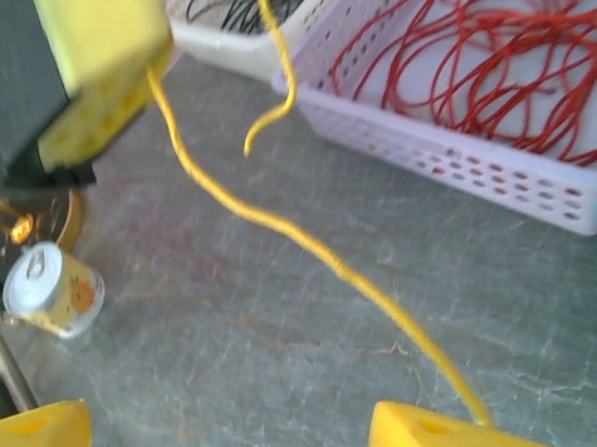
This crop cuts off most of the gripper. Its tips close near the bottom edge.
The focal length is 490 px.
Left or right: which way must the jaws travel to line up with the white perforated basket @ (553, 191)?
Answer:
right
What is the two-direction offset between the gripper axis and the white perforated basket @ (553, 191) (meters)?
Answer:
right 0.190 / down 0.027
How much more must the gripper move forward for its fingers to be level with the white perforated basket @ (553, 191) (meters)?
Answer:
0.202
